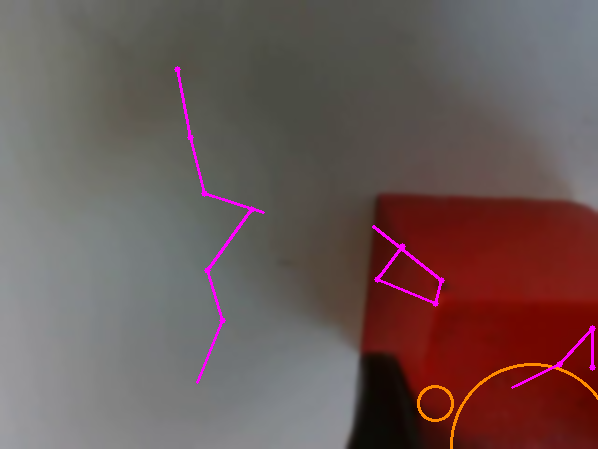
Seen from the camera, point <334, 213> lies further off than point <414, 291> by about 3 centimeters.
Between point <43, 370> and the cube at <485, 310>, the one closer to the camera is the cube at <485, 310>.
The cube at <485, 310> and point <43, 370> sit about 12 centimeters from each other.
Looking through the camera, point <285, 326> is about 15 centimeters away.
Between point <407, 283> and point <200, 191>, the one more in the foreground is point <407, 283>.
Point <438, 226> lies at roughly 12 centimeters from the camera.
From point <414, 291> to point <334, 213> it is 4 centimeters.
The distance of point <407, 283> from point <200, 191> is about 5 centimeters.
